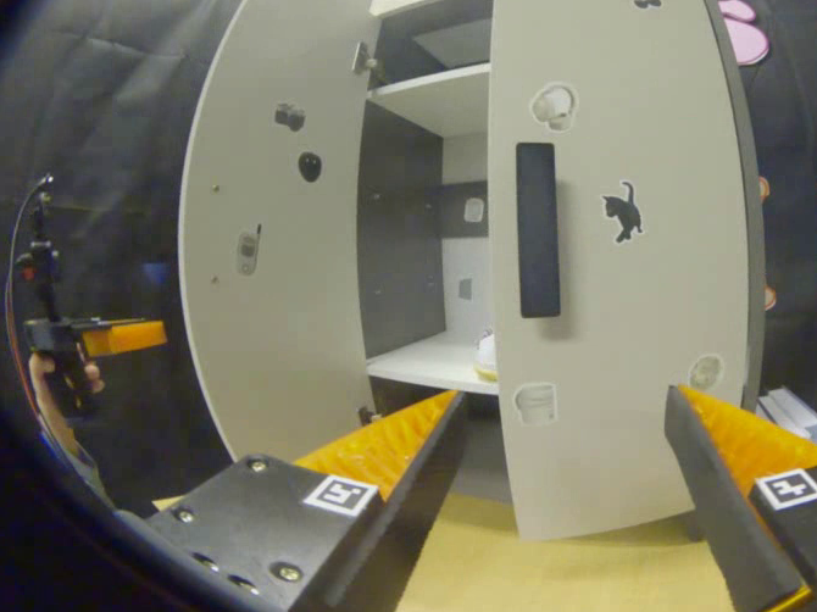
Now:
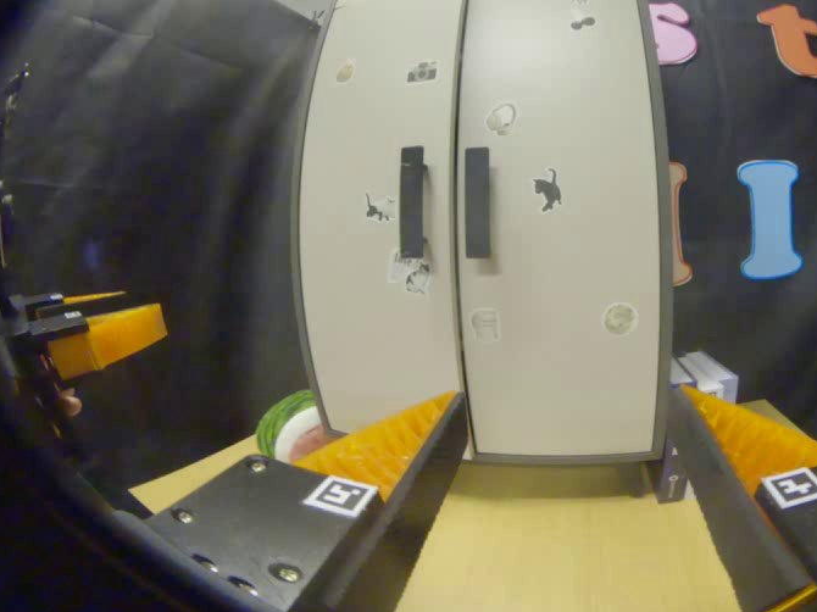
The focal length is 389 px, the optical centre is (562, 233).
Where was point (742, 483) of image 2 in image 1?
on the gripper
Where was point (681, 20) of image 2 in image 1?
[747, 17]
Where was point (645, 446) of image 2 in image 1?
hidden
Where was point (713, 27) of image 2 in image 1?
[782, 24]
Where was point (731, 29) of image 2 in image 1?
[800, 26]
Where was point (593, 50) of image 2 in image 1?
[662, 39]
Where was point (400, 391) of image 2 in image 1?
hidden
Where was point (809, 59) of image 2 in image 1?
out of view
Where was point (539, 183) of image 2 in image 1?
[612, 202]
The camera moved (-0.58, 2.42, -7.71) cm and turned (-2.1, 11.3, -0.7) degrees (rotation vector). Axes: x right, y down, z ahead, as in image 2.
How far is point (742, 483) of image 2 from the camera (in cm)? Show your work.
Match in image 1: it moves with the camera, so can't triangulate
Depth ≈ 7.2 cm
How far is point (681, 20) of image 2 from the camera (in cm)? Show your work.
Match in image 1: (747, 17)
Lens distortion: too large to triangulate
Depth ≈ 83.7 cm
